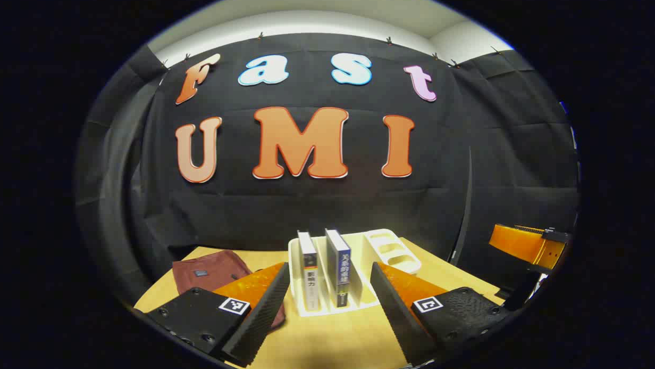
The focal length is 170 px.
The camera sees the white bookshelf at (358,259) at a depth of 0.582 meters.
The range from the camera to the point at (261,224) is 0.677 meters.
In this image, the depth of the point at (315,215) is roughly 0.708 meters.
Seen from the camera, the point at (180,178) lies at a depth of 0.571 meters.
The camera is separated from the point at (368,263) by 0.519 meters.
